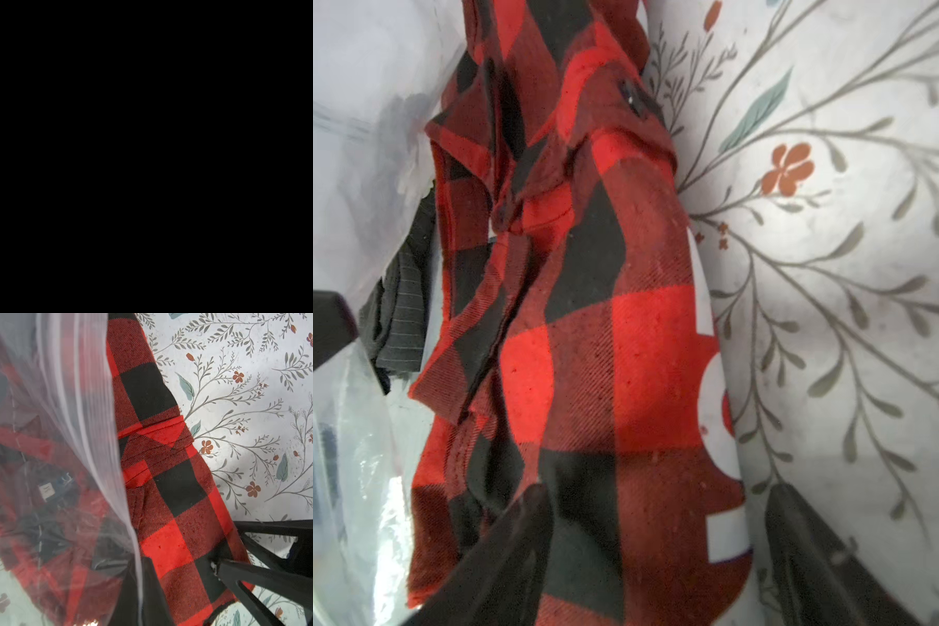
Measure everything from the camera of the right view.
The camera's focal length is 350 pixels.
Q1. In image space from the wrist cam, does the gripper go up or down toward the folded shirt at [597, 352]?
A) down B) up
A1. B

Q2. Can you confirm the folded shirt at [597, 352] lies to the right of the end effector?
A) Yes B) No
A2. B

Q3. how far away is the folded shirt at [597, 352] from the camera in this shot
A) 9.7 centimetres B) 14.5 centimetres
A3. A

